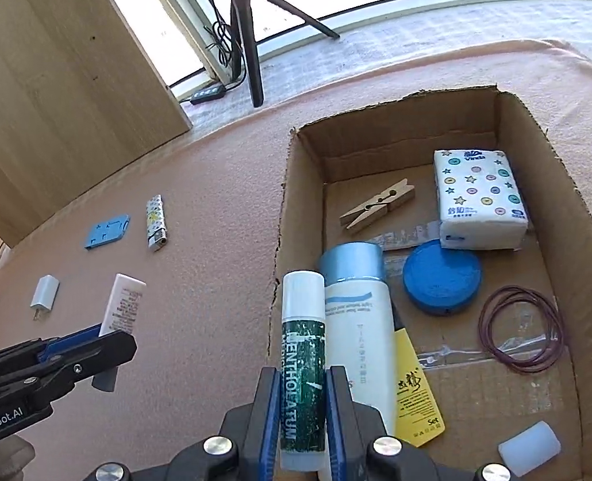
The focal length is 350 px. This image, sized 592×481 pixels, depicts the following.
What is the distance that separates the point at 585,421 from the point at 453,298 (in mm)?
108

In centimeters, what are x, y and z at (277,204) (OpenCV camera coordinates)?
(-1.6, -3.2, 31.9)

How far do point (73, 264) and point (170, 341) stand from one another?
0.26 meters

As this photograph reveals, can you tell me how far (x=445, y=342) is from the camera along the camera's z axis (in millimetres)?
188

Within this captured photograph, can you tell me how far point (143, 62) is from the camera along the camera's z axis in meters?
0.42

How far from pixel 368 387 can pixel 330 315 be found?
0.156 feet

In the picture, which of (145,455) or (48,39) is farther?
(48,39)

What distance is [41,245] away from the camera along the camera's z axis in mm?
538

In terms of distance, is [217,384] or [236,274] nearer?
[217,384]

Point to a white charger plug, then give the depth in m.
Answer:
(46, 296), 0.393 m

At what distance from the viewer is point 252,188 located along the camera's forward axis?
0.35m

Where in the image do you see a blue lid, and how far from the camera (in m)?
(441, 276), 0.200 m

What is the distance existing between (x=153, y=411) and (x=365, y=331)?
18.7 centimetres

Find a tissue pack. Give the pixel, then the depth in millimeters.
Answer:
[479,198], 193 millimeters

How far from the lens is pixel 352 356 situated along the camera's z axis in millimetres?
176

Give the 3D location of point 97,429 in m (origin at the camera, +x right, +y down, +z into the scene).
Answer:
(-0.187, 0.168, 0.257)

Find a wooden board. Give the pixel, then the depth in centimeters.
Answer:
(47, 83), 41.2 centimeters

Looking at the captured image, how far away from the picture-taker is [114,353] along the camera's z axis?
0.527ft

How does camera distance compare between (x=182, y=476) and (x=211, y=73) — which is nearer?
(x=182, y=476)

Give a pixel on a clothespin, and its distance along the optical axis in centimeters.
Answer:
(378, 207), 24.7 centimeters

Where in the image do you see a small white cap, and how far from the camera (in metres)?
[530, 448], 0.123 metres

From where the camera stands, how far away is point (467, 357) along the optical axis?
6.99 inches

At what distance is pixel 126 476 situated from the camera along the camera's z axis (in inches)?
2.23
